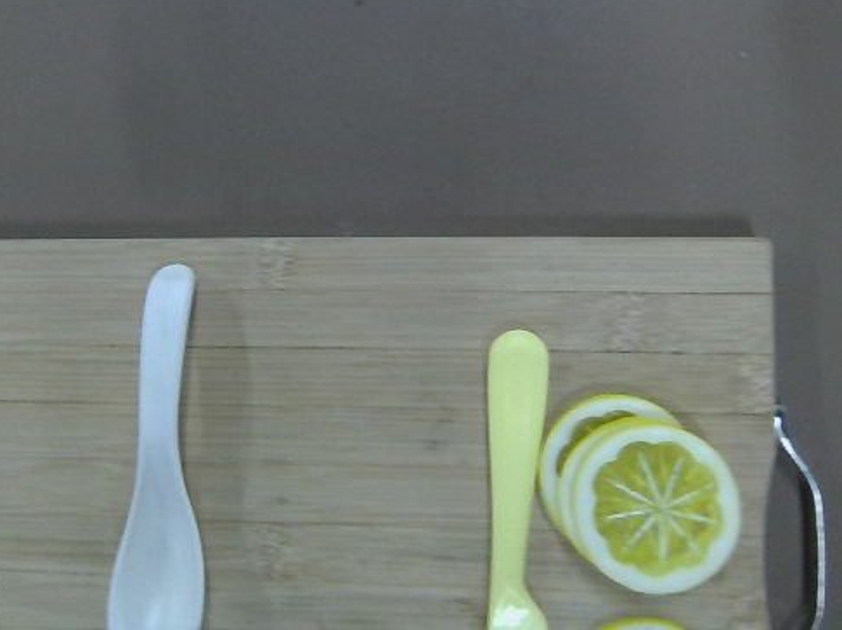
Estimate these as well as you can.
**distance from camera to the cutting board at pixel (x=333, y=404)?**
31 centimeters.

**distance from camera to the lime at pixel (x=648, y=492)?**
28 centimeters.

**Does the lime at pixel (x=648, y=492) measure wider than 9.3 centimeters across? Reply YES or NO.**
NO.

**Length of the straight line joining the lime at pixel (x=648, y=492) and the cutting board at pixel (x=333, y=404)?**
12 centimeters.

